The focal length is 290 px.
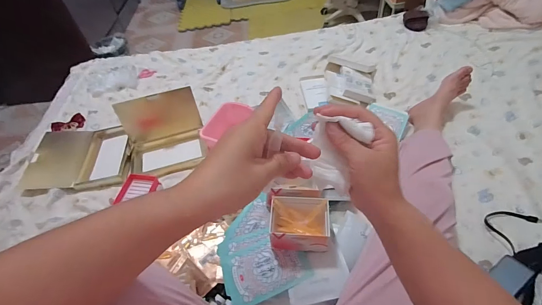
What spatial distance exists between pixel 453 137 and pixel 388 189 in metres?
0.68

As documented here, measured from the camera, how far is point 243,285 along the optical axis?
0.58 m

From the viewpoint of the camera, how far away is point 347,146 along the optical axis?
28.1 cm

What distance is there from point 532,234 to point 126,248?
772mm

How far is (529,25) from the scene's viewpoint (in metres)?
1.12

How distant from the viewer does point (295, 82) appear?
3.564ft

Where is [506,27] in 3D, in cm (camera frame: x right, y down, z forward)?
(95.2, -50.5, 116.9)

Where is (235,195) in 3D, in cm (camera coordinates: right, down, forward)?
(-2.7, 3.3, 22.2)

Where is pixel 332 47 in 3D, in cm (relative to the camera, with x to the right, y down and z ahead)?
(25.5, -43.5, 119.7)

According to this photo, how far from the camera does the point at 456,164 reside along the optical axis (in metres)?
0.75

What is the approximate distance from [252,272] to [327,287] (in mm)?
151

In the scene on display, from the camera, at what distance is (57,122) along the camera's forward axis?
0.97 metres

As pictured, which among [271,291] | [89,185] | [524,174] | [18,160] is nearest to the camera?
[271,291]

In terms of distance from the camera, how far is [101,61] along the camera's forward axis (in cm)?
125.0

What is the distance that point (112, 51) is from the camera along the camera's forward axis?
6.170 feet

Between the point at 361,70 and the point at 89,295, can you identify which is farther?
the point at 361,70

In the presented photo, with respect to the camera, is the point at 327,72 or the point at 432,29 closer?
the point at 327,72

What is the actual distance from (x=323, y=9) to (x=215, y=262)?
2544 mm

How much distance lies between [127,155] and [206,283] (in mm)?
466

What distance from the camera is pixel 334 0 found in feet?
8.17

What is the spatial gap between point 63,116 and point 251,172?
1052mm

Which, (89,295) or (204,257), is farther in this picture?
(204,257)

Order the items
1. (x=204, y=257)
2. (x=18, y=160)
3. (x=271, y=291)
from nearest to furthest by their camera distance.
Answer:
(x=271, y=291), (x=204, y=257), (x=18, y=160)
